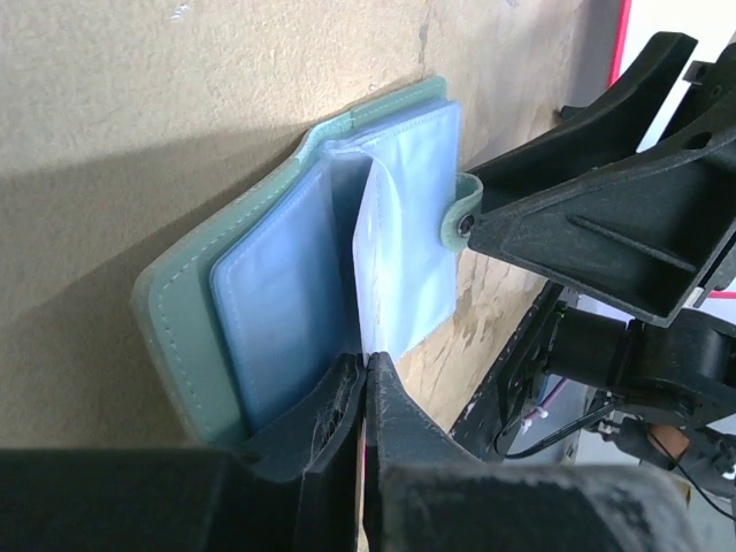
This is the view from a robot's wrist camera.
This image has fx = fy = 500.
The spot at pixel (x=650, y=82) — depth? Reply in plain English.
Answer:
The spot at pixel (x=650, y=82) has a depth from the camera of 20.7 cm.
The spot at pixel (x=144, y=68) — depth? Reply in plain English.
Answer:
The spot at pixel (x=144, y=68) has a depth from the camera of 10.2 cm.
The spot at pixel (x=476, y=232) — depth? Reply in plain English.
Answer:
The spot at pixel (x=476, y=232) has a depth from the camera of 17.8 cm.
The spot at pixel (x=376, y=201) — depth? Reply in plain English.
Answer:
The spot at pixel (x=376, y=201) has a depth from the camera of 14.7 cm.
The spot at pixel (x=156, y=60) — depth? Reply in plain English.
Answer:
The spot at pixel (x=156, y=60) has a depth from the camera of 10.3 cm.
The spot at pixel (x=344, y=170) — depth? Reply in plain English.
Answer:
The spot at pixel (x=344, y=170) has a depth from the camera of 13.7 cm.
